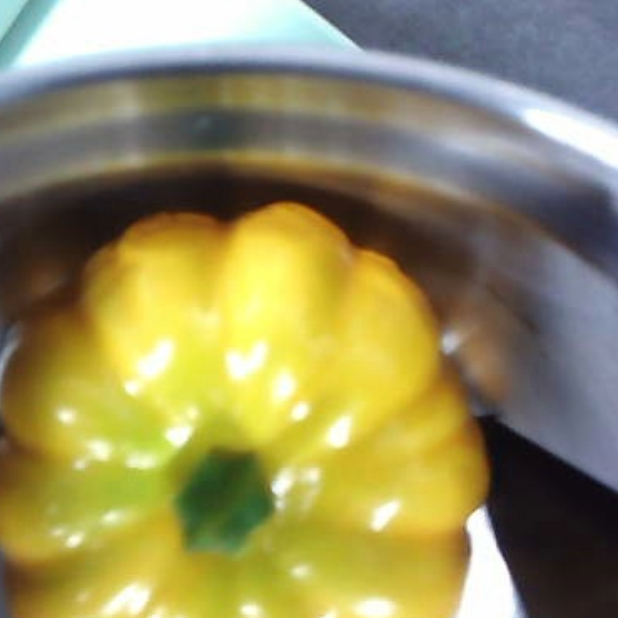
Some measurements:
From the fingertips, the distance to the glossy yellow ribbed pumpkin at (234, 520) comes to 3.4 centimetres.
